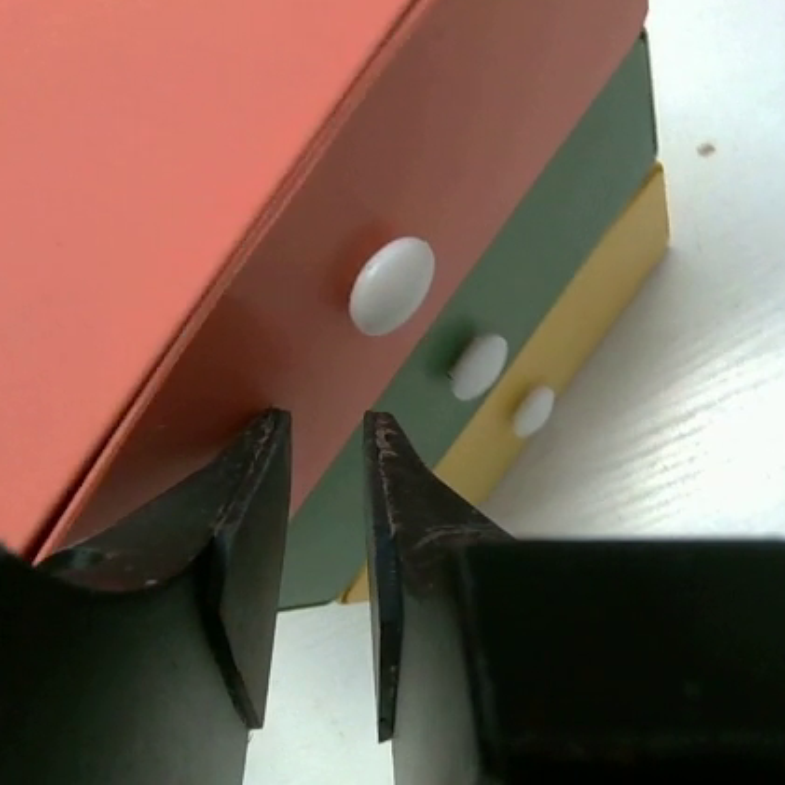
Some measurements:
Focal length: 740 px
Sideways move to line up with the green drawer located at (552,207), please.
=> Right by 6.1 cm
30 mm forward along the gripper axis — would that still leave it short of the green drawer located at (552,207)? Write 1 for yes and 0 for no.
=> 1
